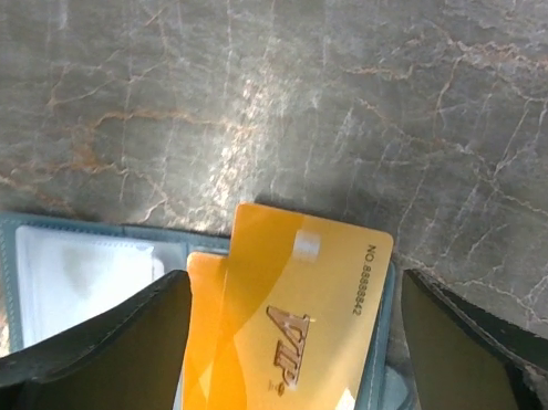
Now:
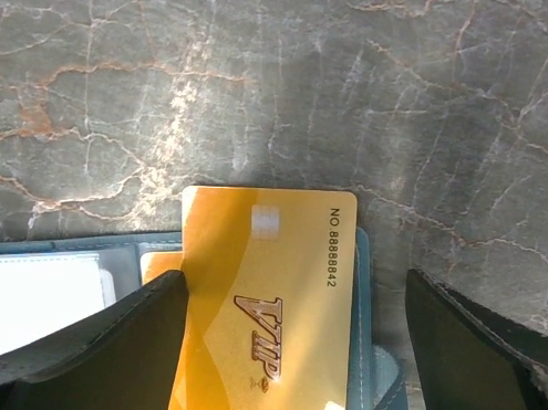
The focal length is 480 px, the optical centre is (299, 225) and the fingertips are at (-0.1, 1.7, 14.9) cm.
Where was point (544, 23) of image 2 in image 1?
[518, 88]
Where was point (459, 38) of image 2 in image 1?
[440, 99]
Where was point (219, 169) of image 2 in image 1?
[229, 204]
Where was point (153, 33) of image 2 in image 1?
[178, 88]
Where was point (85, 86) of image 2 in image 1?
[123, 130]
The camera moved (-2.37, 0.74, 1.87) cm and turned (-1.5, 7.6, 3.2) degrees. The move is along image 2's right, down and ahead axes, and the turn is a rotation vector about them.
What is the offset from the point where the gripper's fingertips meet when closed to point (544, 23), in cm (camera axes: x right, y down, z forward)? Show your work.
In image 1: (518, 88)
Lens distortion: small
Corrected for the turn = (518, 88) rotated by (1.5, -7.6, -3.2) degrees = (439, 71)
Disparity in x = 439 - 544 = -105 px
Pixels from centre = 439 - 299 = 140 px
Depth = (focal length · move right - pixels from centre · move ahead) / disparity = (480 · (-2.37) - 140 · 1.87) / (-105) = (-1137.6 - 261.8) / (-105) = -1399.4 / (-105) = 13.3 cm
Right of the camera ≈ 6.9 cm
Down from the camera ≈ -5.7 cm
From the fingertips = (right, down, depth) - fingertips = (6.9, -5.7, 13.3) - (-0.1, 1.7, 14.9) = (7.0, -7.4, -1.6) cm
If I closed now, would that point be between the fingertips? no
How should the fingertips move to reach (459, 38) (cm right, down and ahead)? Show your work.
In image 1: (440, 99)
Lens distortion: small
Corrected for the turn = (440, 99) rotated by (1.5, -7.6, -3.2) degrees = (366, 83)
Disparity in x = 366 - 459 = -93 px
Pixels from centre = 366 - 299 = 67 px
Depth = (focal length · move right - pixels from centre · move ahead) / disparity = (480 · (-2.37) - 67 · 1.87) / (-93) = (-1137.6 - 125.29) / (-93) = -1262.89 / (-93) = 13.6 cm
Right of the camera = (x - centre x) · depth / focal length = (459 - 299) · 13.6 / 480 = 4.5 cm
Down from the camera = (y - centre y) · depth / focal length = (38 - 225) · 13.6 / 480 = -5.3 cm
From the fingertips = (right, down, depth) - fingertips = (4.5, -5.3, 13.6) - (-0.1, 1.7, 14.9) = (4.6, -7.0, -1.3) cm
If I closed now, would that point be between the fingertips? no
